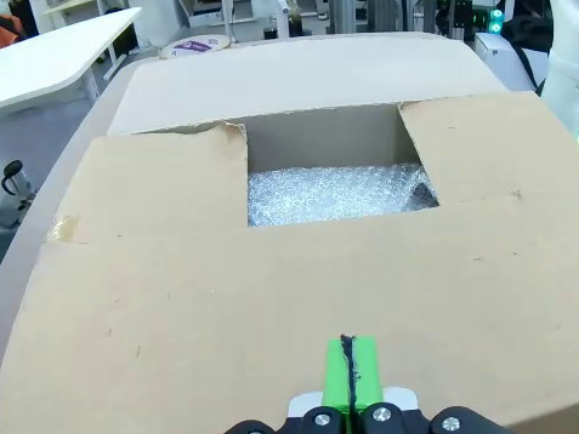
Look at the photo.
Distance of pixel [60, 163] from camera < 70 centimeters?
yes

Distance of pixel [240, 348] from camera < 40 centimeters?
yes

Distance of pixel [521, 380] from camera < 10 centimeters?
no

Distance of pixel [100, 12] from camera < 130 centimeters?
no

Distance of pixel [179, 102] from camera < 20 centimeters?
no

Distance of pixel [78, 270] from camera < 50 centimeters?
yes

